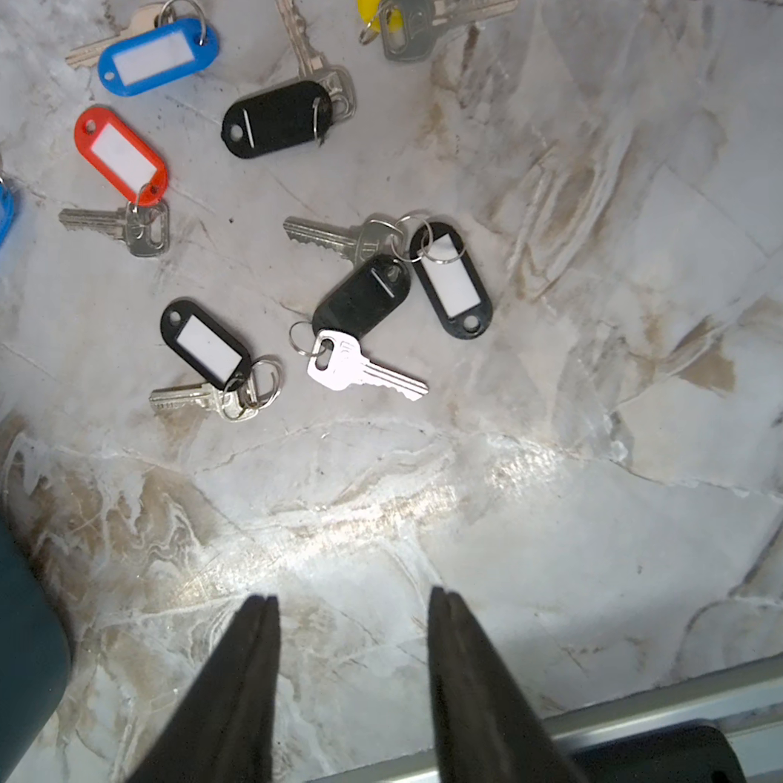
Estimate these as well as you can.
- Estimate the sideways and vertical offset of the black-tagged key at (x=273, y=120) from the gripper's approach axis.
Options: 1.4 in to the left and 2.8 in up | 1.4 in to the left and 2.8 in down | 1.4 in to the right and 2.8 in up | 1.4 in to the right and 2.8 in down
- 1.4 in to the left and 2.8 in up
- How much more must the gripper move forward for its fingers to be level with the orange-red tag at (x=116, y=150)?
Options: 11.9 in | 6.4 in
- 6.4 in
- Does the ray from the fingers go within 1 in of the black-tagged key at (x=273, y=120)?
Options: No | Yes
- No
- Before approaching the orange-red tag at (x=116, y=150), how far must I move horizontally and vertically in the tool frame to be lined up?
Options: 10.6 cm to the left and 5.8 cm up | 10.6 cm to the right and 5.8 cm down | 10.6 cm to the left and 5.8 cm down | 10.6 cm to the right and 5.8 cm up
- 10.6 cm to the left and 5.8 cm up
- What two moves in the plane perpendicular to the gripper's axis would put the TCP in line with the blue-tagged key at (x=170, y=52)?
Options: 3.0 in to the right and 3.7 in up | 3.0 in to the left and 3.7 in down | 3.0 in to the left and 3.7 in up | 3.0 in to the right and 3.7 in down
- 3.0 in to the left and 3.7 in up
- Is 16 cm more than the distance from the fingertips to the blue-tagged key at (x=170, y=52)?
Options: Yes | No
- No
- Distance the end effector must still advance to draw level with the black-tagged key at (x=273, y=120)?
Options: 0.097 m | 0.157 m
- 0.157 m
